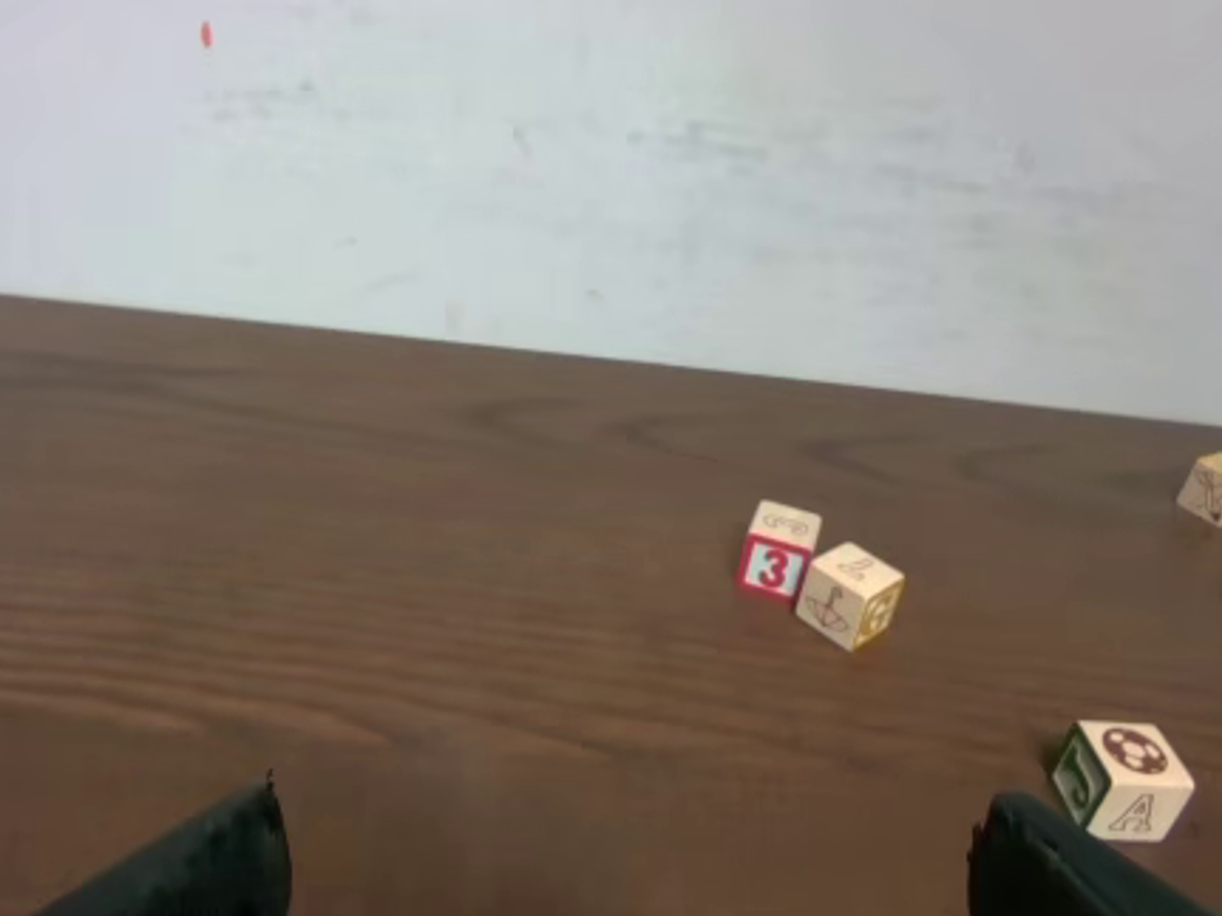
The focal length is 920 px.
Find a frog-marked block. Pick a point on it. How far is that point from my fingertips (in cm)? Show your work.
Where the fingertips would meet: at (625, 838), depth ≈ 9.5 cm
Frog-marked block: at (786, 528), depth ≈ 40.5 cm
Forward = object depth - fingertip depth = 40.5 - 9.5 = 31.0 cm
Right of the fingertips ≈ 6.8 cm
Down from the fingertips ≈ -2.6 cm
Straight-line distance = √(forward² + right² + down²) = √(31.0² + 6.8² + (-2.6)²) = 31.8 cm
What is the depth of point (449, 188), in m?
0.546
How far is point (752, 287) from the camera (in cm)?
58.4
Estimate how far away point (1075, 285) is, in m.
0.590
